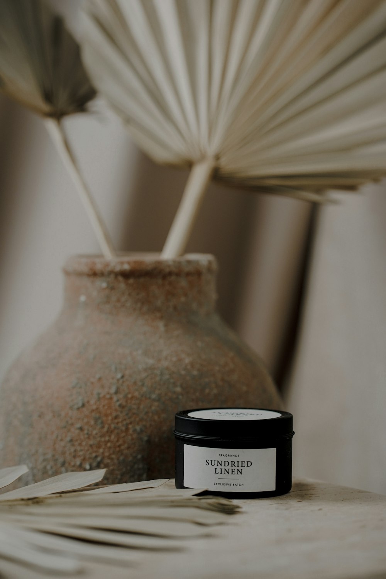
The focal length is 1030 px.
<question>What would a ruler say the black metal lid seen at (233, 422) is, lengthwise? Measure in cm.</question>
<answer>approximately 7.8 cm</answer>
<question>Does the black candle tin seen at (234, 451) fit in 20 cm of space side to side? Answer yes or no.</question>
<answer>yes</answer>
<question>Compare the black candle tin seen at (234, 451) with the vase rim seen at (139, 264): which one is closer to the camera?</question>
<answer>the black candle tin</answer>
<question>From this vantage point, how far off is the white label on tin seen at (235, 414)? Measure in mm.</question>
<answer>approximately 720 mm</answer>
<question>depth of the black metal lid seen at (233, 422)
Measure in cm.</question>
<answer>approximately 68.6 cm</answer>
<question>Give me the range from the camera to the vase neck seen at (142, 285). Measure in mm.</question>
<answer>approximately 802 mm</answer>
